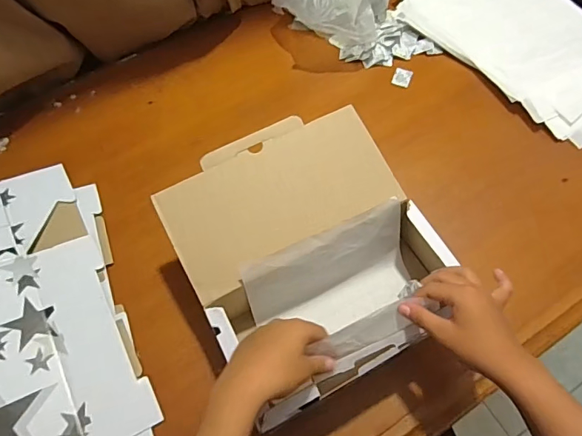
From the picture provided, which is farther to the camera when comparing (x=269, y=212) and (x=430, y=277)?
(x=269, y=212)

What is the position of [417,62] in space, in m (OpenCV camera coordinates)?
(0.221, -0.270, 0.768)

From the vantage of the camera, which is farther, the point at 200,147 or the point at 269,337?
the point at 200,147

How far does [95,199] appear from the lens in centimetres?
68.9

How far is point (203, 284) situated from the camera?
51.8 centimetres

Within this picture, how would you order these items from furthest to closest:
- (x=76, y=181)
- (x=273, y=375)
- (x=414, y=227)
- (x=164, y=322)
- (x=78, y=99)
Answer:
(x=78, y=99)
(x=76, y=181)
(x=164, y=322)
(x=414, y=227)
(x=273, y=375)

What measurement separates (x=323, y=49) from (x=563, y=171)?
446 millimetres

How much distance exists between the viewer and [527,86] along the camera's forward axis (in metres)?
0.720

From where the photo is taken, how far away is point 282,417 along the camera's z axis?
45.6 cm

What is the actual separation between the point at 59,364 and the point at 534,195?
0.680 metres

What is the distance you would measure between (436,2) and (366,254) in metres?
0.511

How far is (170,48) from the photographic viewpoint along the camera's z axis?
835 mm

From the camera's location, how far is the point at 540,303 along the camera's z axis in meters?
0.589

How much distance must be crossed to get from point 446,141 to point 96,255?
1.778ft

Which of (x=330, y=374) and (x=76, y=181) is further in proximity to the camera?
(x=76, y=181)

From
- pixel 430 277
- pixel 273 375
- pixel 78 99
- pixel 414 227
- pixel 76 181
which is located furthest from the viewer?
pixel 78 99

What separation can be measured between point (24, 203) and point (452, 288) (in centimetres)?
59.5

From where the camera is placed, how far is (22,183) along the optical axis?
27.05 inches

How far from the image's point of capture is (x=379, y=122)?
0.721 meters

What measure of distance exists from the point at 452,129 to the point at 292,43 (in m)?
0.328

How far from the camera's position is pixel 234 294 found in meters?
0.526

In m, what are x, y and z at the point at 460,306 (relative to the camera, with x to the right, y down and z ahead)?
(0.160, 0.083, 0.421)

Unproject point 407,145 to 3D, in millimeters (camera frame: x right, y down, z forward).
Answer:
(183, -113, 696)
